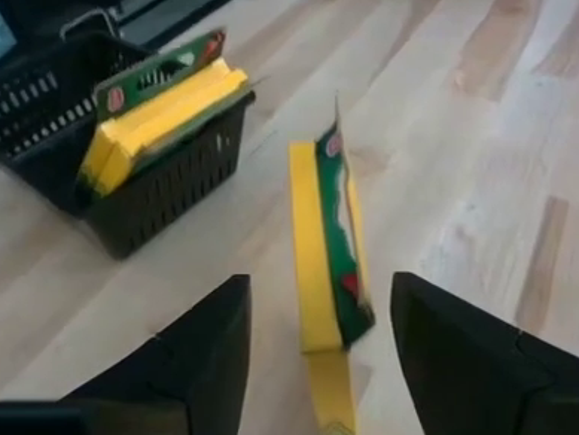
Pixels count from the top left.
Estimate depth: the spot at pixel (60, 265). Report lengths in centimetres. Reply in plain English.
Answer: The spot at pixel (60, 265) sits about 25.0 centimetres away.
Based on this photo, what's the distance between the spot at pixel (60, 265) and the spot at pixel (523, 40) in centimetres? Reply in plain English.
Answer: About 37.0 centimetres, straight-line.
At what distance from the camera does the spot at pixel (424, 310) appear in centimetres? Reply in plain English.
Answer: Estimated at 9.3 centimetres.
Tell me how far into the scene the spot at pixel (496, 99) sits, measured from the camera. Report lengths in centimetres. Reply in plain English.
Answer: About 32.9 centimetres.
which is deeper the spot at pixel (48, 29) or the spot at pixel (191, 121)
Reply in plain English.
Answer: the spot at pixel (48, 29)
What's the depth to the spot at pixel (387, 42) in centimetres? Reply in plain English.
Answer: Roughly 39.7 centimetres from the viewpoint.
